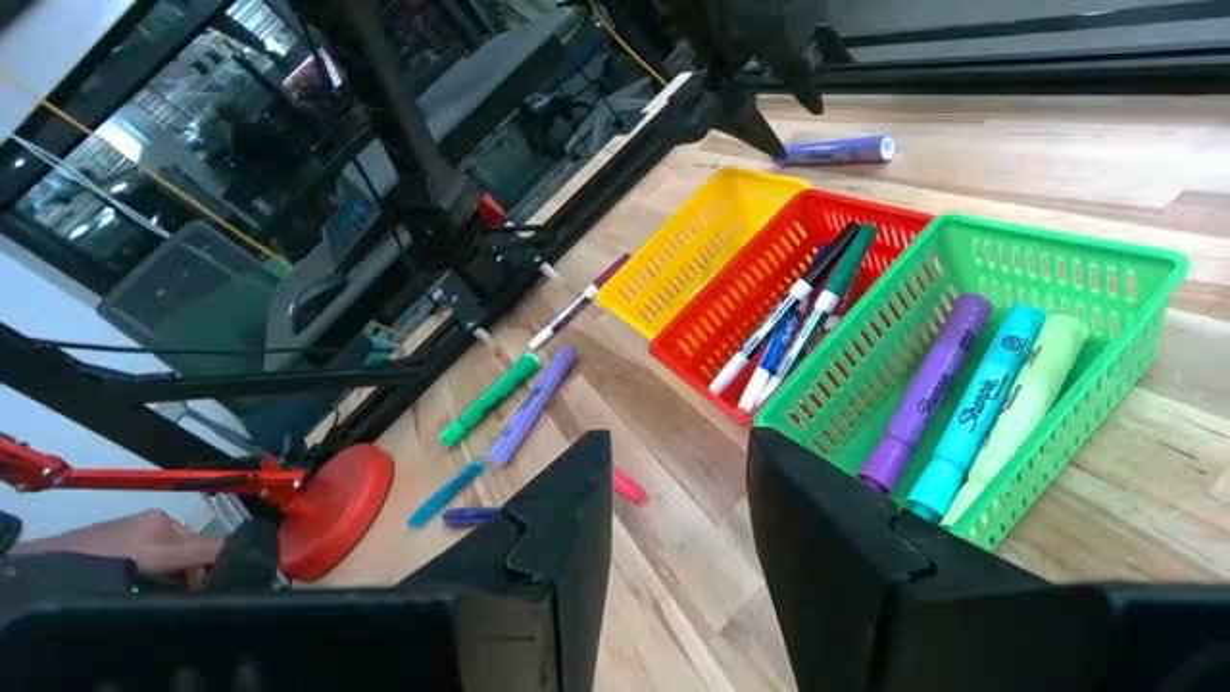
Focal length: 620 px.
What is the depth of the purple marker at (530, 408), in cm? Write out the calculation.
Actual size ≈ 12.4 cm
Opposite edges: (494, 463), (572, 346)
Size in the image = √((572 - 494)² + (463 - 346)²) = 141 px
Depth = focal length · actual size / size in the image = 620 · 12.4 / 141 = 54.5 cm
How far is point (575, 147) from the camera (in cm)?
391.5
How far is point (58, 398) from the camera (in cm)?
58.3
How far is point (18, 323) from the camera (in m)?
2.716
